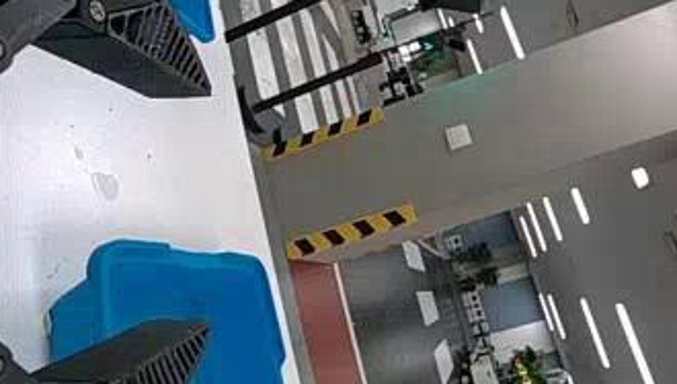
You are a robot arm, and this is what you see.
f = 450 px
Operator: What's the range from the camera to point (634, 372)?
[a] 3.05 m
[b] 5.96 m
Robot: [b]
Operator: Range to point (273, 56)?
[a] 1.46 m
[b] 2.36 m
[c] 3.81 m
[d] 6.16 m
Robot: [c]
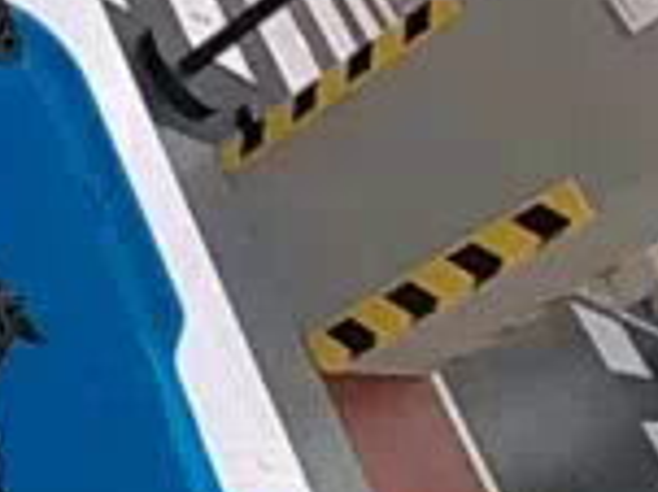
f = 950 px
Operator: What's the range from the camera to point (403, 224)?
[a] 5.05 m
[b] 2.43 m
Robot: [b]
Operator: Range to point (372, 176)?
[a] 1.23 m
[b] 5.03 m
[c] 2.49 m
Robot: [c]
